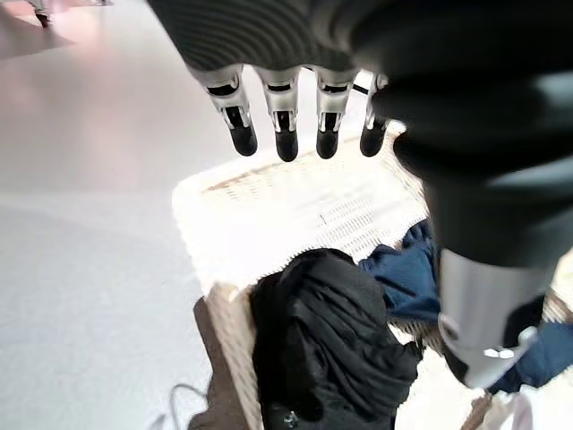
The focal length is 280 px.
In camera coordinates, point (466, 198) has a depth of 64 millimetres.
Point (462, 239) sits 74 millimetres from the camera.
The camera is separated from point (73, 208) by 546 millimetres.
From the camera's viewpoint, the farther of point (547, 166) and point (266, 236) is point (266, 236).
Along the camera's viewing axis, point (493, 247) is 69 millimetres out.
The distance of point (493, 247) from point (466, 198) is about 16 millimetres.
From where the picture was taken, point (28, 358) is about 382 millimetres away.
